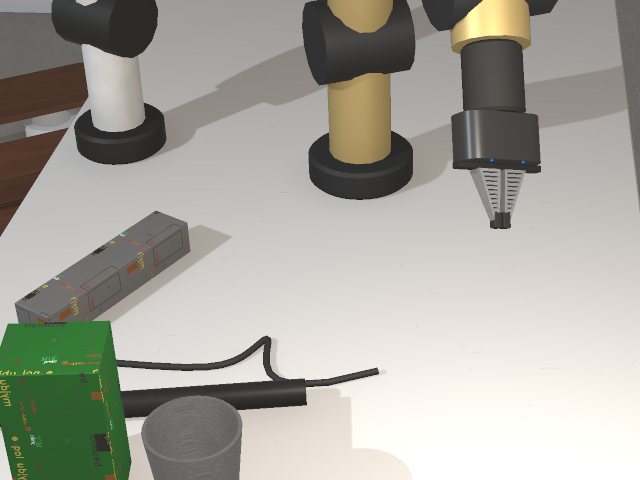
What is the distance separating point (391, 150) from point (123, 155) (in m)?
0.328

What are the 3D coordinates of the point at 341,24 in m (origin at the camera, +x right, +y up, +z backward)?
(0.023, 0.233, -1.439)

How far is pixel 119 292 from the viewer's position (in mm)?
1377

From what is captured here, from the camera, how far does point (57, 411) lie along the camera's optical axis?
1052 mm

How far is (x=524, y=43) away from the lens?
1.200m

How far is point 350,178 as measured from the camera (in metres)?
1.520

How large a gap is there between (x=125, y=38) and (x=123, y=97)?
84mm

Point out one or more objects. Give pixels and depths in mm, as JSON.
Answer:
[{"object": "box", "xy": [108, 272], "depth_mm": 1359}]

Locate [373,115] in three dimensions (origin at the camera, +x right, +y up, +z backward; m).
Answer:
(0.061, 0.141, -1.508)

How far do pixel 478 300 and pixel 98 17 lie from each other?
55.1 cm

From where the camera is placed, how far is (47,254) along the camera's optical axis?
1465 mm

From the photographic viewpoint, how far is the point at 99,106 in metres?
1.613

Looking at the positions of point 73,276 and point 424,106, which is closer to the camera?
point 73,276

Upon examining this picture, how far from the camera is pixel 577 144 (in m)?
1.630

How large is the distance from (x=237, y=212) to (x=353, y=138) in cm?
15.8

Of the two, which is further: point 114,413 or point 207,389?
point 207,389

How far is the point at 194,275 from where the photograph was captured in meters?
1.419

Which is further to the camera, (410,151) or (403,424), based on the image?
(410,151)
